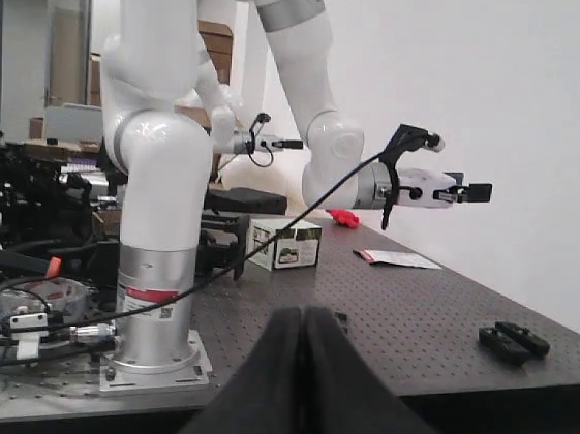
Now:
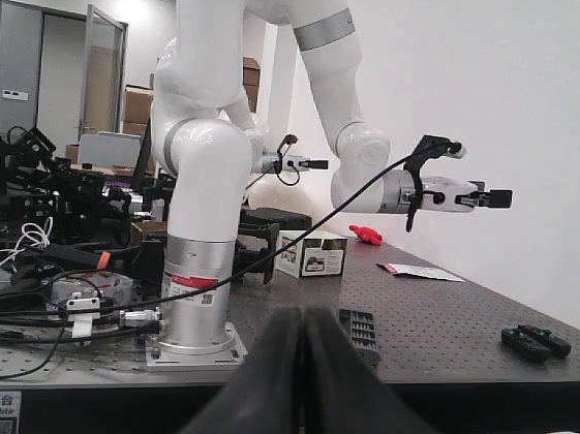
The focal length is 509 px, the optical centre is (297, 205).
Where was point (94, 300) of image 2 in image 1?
[41, 316]
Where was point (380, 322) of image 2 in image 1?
[355, 322]
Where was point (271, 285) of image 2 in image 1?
[242, 281]
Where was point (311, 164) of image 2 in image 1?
[286, 144]
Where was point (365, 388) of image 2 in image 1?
on the gripper
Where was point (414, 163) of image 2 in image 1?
[389, 157]
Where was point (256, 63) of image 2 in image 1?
[229, 29]
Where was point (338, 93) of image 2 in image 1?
[310, 83]
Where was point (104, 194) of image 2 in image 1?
[62, 181]
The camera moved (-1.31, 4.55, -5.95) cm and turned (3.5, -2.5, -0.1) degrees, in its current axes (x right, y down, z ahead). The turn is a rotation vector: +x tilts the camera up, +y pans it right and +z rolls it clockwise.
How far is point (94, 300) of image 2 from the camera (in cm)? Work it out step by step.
In image 1: (41, 316)
Lens distortion: small
Corrected for the turn = (41, 316) rotated by (-3.5, 2.5, 0.1) degrees = (64, 346)
Disparity in y = 346 - 300 = 46 px
Pixels from centre = 346 - 205 = 141 px
Depth = (focal length * move down - pixels from centre * move ahead) / disparity = (509 * 4.55 - 141 * (-5.95)) / 46 = (2315.95 - (-838.95)) / 46 = 3154.9 / 46 = 68.6 cm
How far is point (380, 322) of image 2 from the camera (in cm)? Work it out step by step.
In image 1: (355, 322)
Lens distortion: small
Corrected for the turn = (355, 322) rotated by (-3.5, 2.5, 0.1) degrees = (379, 356)
Disparity in y = 356 - 322 = 34 px
Pixels from centre = 356 - 205 = 151 px
Depth = (focal length * move down - pixels from centre * move ahead) / disparity = (509 * 4.55 - 151 * (-5.95)) / 34 = (2315.95 - (-898.45)) / 34 = 3214.4 / 34 = 94.5 cm
